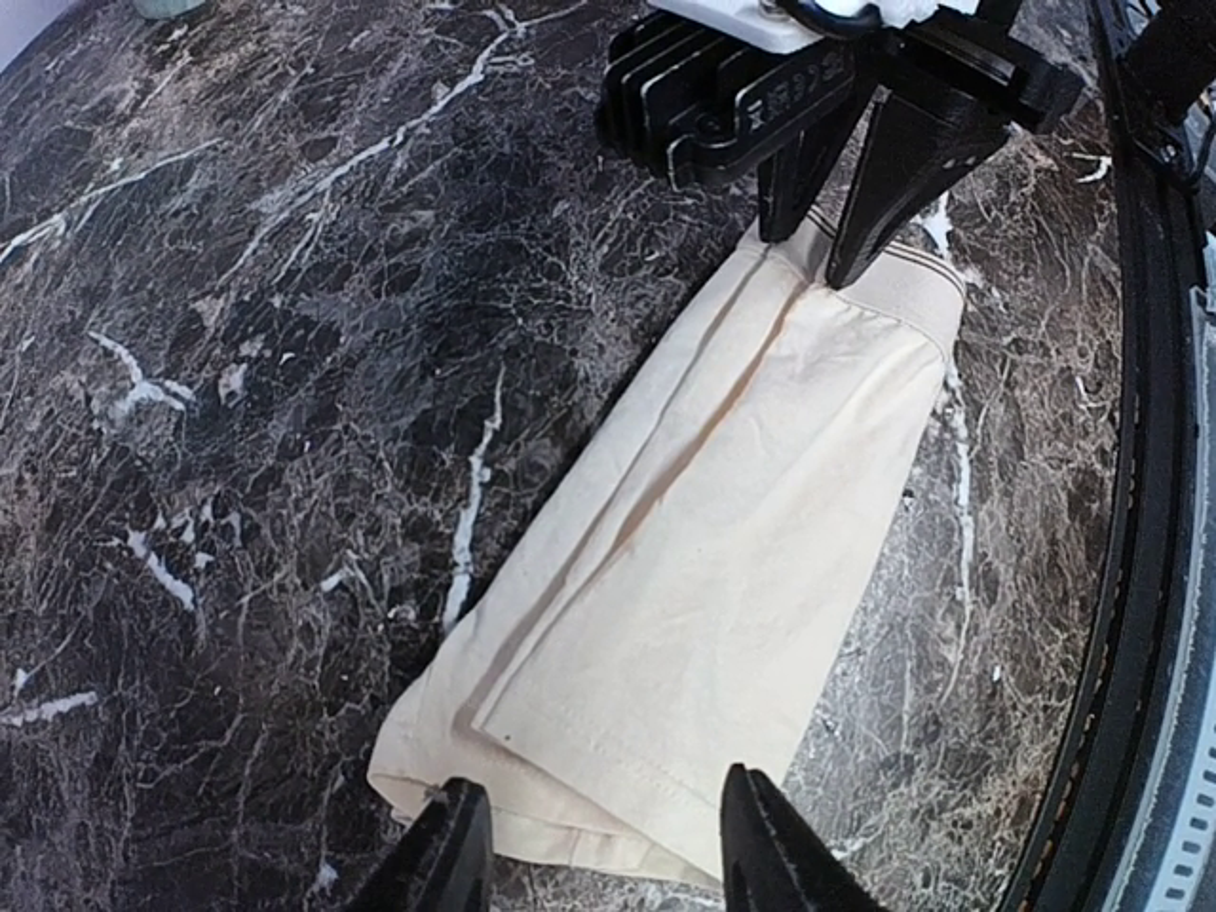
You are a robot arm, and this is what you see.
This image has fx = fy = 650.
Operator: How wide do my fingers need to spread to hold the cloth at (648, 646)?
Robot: roughly 96 mm
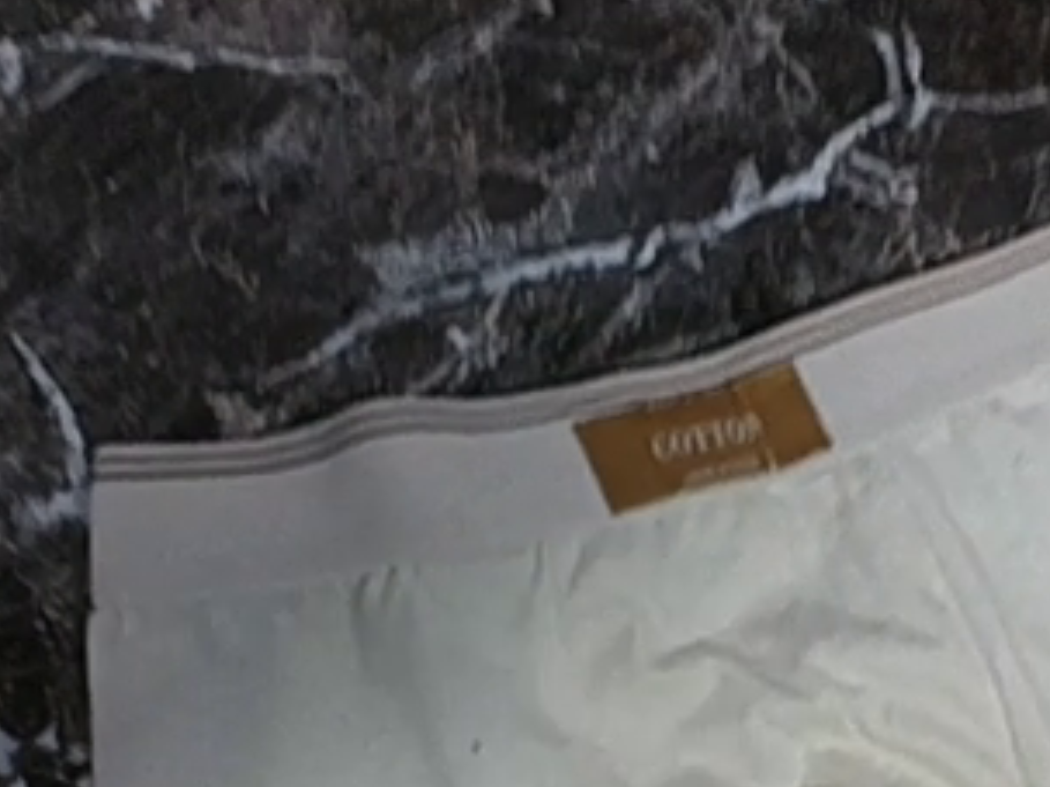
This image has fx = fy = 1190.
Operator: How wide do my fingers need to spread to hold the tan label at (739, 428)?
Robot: roughly 22 mm
